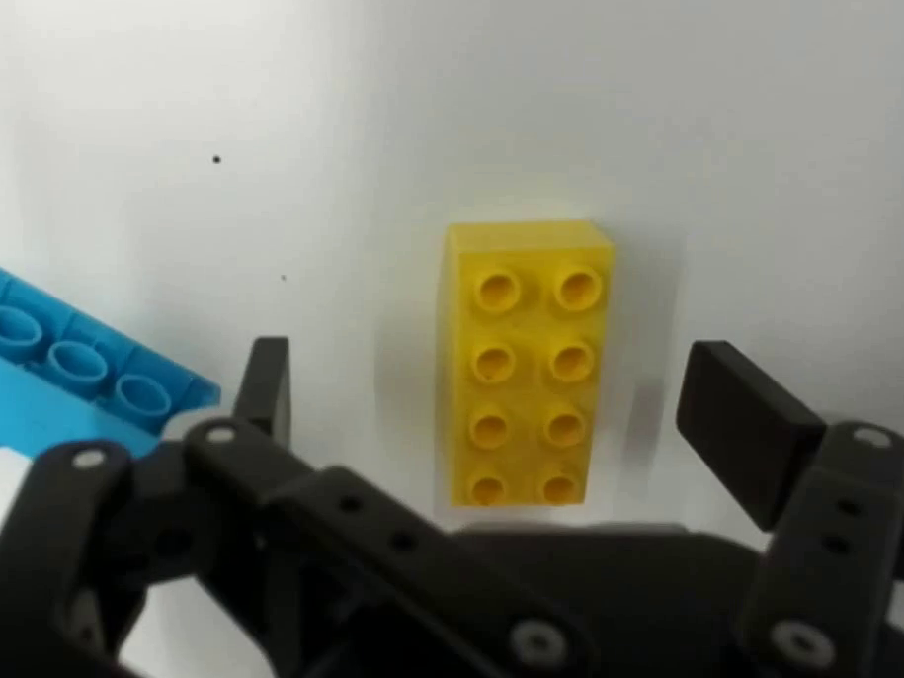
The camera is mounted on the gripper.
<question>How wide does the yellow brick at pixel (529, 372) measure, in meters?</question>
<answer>0.03 meters.</answer>
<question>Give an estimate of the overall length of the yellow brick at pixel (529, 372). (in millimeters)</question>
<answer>66 millimeters.</answer>
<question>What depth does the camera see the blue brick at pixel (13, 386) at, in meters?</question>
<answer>0.15 meters.</answer>
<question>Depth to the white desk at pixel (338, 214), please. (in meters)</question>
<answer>0.17 meters.</answer>
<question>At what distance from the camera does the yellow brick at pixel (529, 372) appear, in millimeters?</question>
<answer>156 millimeters.</answer>
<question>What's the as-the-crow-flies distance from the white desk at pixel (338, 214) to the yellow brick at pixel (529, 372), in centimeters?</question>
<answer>6 centimeters.</answer>
